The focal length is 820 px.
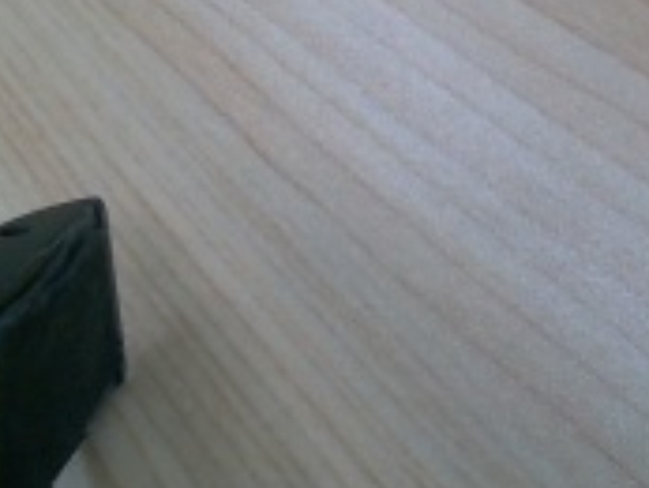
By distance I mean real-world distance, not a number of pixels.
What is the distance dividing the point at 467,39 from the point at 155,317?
0.060 meters

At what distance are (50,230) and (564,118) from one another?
0.071 metres

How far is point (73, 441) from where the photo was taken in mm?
79

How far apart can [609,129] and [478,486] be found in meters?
0.052

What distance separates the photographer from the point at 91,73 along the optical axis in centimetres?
12.3

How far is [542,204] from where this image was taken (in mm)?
109

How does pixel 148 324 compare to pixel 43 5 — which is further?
pixel 43 5

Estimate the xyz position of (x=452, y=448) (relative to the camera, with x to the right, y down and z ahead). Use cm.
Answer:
(1.5, 2.4, 9.8)

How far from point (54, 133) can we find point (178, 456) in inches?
1.94

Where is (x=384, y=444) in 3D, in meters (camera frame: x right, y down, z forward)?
(0.007, 0.024, 0.099)

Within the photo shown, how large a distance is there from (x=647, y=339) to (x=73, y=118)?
0.084 meters

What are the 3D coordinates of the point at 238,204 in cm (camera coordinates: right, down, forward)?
(-1.1, -0.6, 11.2)

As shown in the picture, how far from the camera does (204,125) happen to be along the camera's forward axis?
0.118 metres

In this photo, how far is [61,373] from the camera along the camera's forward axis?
0.246 feet

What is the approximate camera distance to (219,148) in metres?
0.116

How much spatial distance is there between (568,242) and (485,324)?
1.6 centimetres

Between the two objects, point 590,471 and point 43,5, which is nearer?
point 590,471

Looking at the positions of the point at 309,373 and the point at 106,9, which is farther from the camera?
the point at 106,9

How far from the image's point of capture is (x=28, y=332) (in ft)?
0.224

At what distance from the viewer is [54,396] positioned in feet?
0.242

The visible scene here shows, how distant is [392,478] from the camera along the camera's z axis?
98 millimetres
